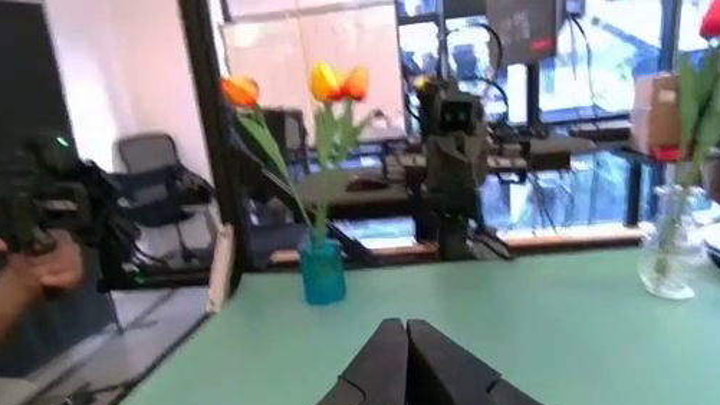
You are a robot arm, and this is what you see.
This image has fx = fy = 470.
What would you say the width of the blue vase at (x=319, y=252) is in inches?
2.3
What does the blue vase at (x=319, y=252) measure lengthwise in inches?
3.6
How far from the camera would you say the orange-yellow tulip at (x=239, y=86) is in inches?
20.8
Which has the lower depth value, the yellow-orange tulip at (x=325, y=78) or the blue vase at (x=319, y=252)?
yellow-orange tulip
